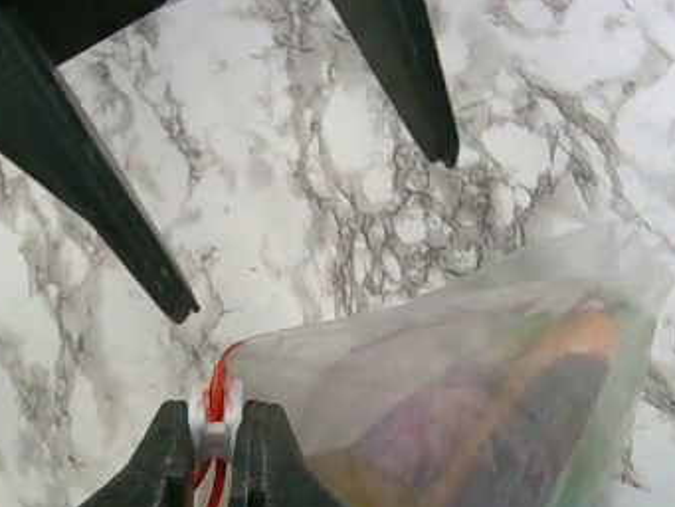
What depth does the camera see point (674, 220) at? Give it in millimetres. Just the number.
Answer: 552
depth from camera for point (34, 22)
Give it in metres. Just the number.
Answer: 0.182
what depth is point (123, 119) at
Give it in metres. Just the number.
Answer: 0.647
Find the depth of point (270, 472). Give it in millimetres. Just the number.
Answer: 100
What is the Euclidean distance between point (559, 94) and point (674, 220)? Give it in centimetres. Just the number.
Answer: 12.7
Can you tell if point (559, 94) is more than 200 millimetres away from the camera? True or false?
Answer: True
